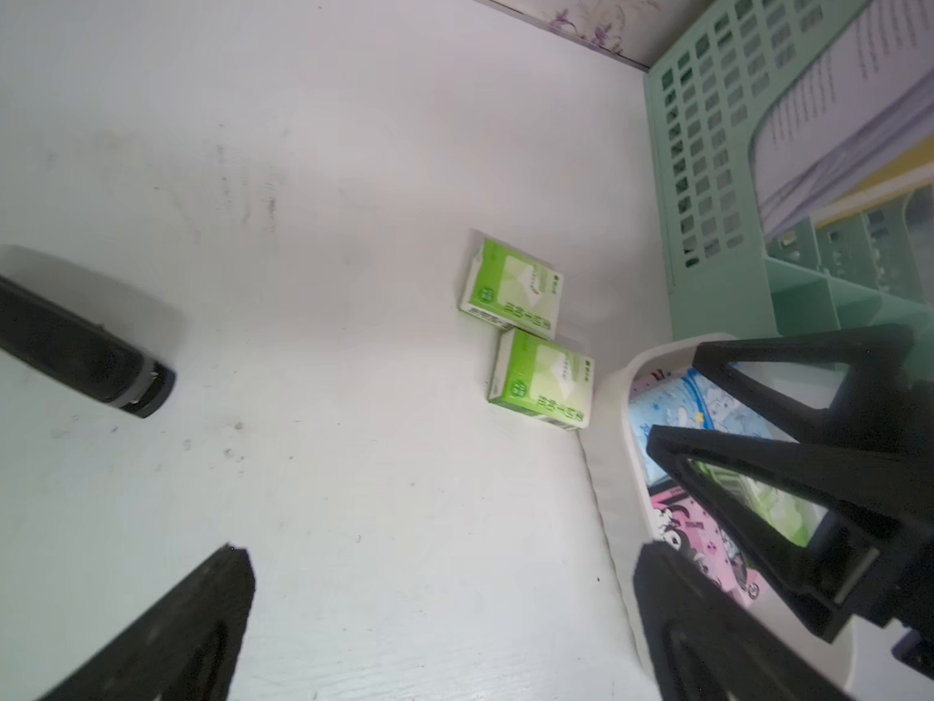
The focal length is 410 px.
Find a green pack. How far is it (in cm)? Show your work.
Pixel: (541, 386)
Edges: (496, 363), (591, 396)
Size in pixels = sqrt((591 - 496)^2 + (396 - 363)^2) = 101 px
Actual size: about 7.8 cm
Depth = focal length * actual size / size in pixels = 410 * 7.8 / 101 = 31.7 cm
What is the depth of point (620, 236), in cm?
40.6
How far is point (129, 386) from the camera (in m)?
0.199
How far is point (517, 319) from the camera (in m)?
0.306
